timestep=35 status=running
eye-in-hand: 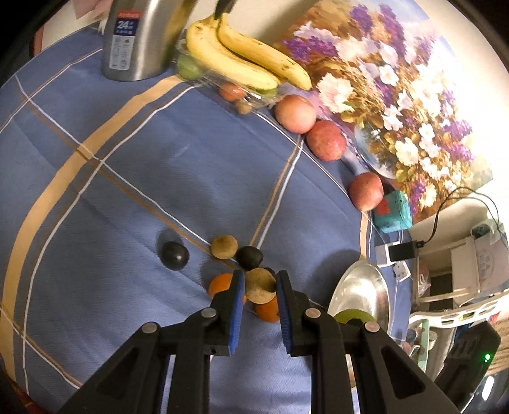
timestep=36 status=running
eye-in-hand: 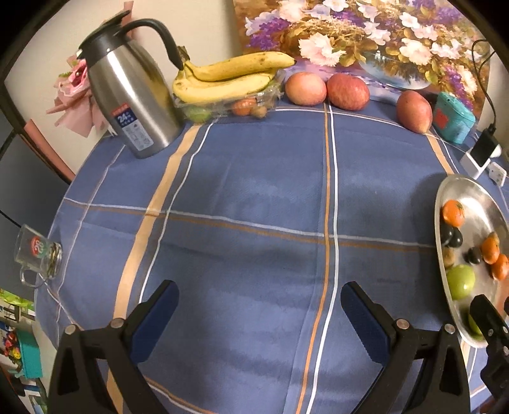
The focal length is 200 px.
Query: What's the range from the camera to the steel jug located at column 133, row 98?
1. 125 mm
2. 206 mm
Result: 2.
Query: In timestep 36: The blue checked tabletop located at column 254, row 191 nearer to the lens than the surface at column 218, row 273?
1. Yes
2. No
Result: 2.
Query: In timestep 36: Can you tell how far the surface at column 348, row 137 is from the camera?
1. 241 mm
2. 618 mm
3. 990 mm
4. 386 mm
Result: 1.
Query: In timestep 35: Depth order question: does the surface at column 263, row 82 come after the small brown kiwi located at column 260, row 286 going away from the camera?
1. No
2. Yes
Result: 2.
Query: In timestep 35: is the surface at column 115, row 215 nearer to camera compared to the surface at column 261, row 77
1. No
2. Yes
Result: 2.
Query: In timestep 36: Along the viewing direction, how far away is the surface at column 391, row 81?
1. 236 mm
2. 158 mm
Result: 1.
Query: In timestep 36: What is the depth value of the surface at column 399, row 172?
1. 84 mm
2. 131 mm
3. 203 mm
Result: 3.
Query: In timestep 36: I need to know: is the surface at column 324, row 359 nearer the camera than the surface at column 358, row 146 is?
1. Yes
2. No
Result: 1.
